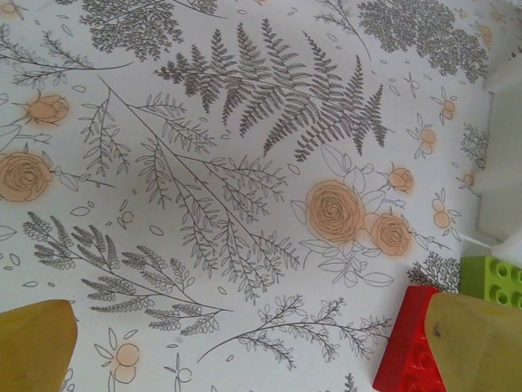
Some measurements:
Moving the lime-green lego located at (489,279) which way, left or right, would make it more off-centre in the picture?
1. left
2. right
2
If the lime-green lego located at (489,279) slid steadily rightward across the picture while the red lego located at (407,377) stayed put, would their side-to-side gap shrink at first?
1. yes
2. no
2
